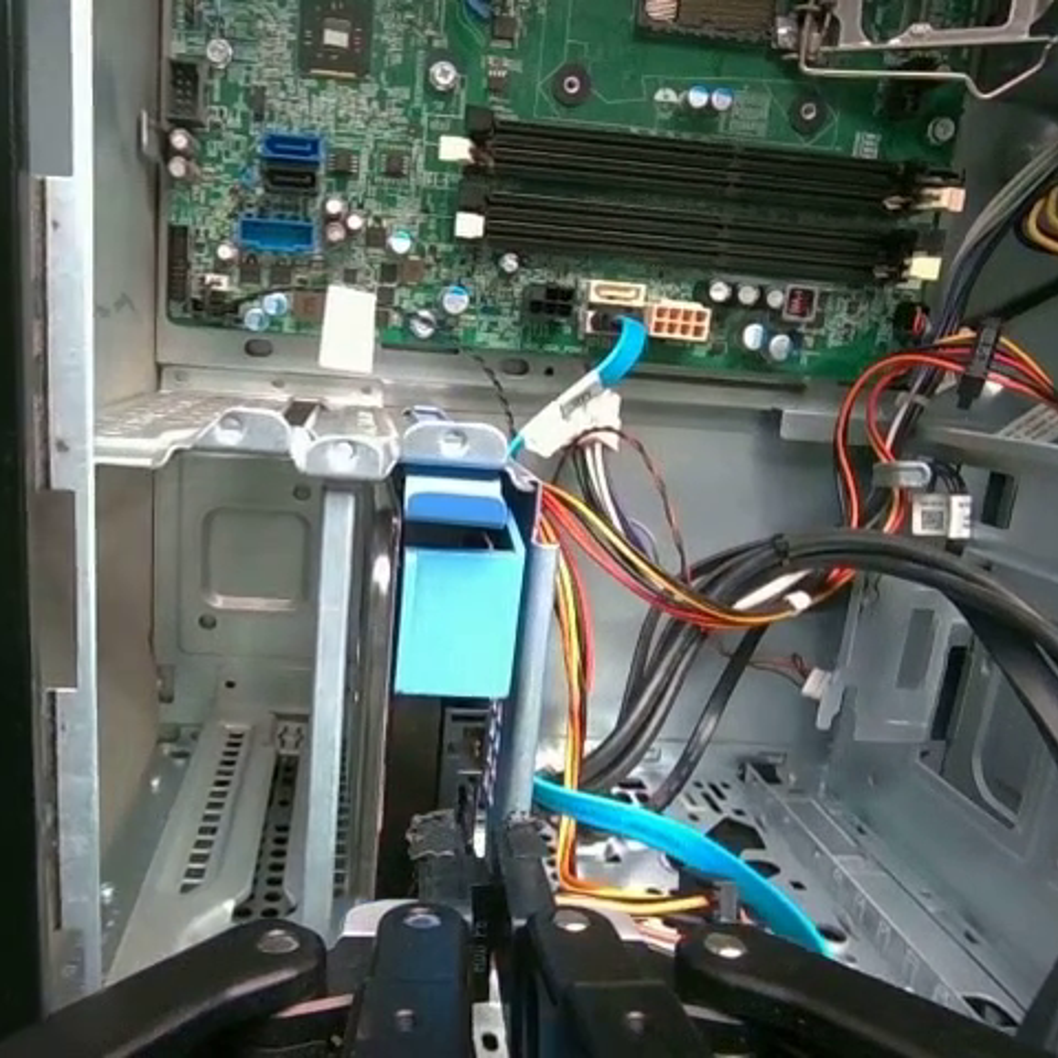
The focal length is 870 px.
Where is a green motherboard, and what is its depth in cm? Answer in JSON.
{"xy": [338, 120], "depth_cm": 26.4}
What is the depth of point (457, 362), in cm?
29.1
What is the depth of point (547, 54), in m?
0.26
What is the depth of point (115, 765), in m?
0.23
